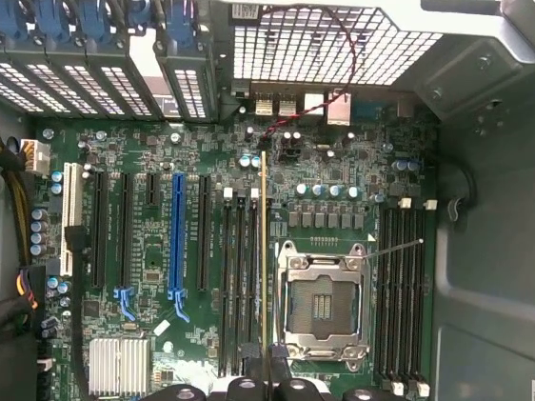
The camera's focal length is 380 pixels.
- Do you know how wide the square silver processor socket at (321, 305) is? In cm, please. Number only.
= 7.4
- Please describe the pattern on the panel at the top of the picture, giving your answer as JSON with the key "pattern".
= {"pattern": "grid of small ventilation holes"}
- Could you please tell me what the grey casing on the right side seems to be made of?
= Metal, by the look of it
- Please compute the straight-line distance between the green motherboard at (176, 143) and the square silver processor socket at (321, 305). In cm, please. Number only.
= 17.3
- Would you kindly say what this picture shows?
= It shows the inside of a computer case from above, with a green circuit board carrying a processor socket, memory slots and expansion slots.
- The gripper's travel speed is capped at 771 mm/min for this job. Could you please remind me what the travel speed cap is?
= 771 mm/min
